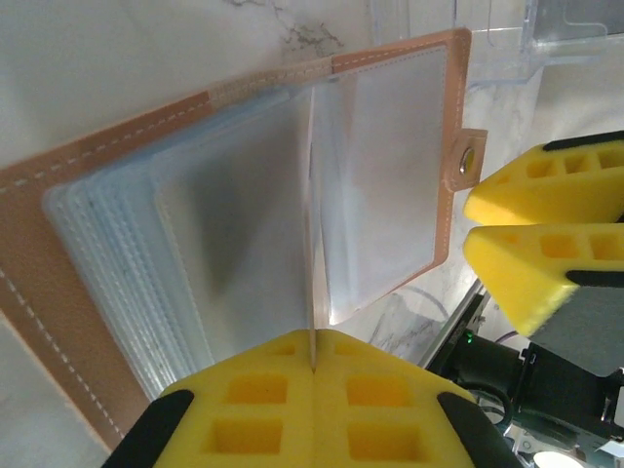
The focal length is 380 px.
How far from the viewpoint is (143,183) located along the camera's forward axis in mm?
73

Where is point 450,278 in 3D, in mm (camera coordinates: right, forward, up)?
(131, 356, -43)

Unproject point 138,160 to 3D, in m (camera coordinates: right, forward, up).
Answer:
(-0.034, 0.075, 0.014)

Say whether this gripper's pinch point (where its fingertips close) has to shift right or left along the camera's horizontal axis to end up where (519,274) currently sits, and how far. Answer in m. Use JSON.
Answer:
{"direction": "right", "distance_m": 0.067}

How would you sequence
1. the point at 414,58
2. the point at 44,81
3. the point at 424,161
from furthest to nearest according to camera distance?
1. the point at 424,161
2. the point at 414,58
3. the point at 44,81

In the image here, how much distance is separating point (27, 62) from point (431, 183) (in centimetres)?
13.2

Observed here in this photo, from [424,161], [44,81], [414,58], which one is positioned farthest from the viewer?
[424,161]

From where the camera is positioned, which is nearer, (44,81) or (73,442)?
(44,81)

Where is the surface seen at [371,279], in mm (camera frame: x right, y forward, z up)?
(25, 157, -19)

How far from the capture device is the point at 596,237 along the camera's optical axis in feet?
0.388

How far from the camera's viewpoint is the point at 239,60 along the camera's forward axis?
10.1cm

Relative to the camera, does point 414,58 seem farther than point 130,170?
Yes

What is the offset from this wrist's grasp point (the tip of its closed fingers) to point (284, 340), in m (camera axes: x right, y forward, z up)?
(-0.007, -0.012, 0.006)

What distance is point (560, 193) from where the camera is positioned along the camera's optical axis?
0.145 m

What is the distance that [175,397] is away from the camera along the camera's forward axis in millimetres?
62

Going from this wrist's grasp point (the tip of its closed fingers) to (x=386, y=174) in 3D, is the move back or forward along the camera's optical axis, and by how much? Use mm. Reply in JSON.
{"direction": "forward", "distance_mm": 40}

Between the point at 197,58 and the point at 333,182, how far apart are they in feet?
0.170

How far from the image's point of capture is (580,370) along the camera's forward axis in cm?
35.4

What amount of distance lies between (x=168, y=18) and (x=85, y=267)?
0.185ft

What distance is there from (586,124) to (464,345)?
382 mm

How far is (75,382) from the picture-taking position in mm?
83

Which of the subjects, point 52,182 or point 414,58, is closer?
point 52,182

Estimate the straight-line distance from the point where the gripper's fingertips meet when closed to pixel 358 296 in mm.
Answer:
63

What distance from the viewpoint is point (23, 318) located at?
2.82 inches

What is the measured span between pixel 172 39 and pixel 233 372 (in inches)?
2.87

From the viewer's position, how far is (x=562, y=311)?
119 millimetres

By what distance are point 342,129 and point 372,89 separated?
1.6 centimetres
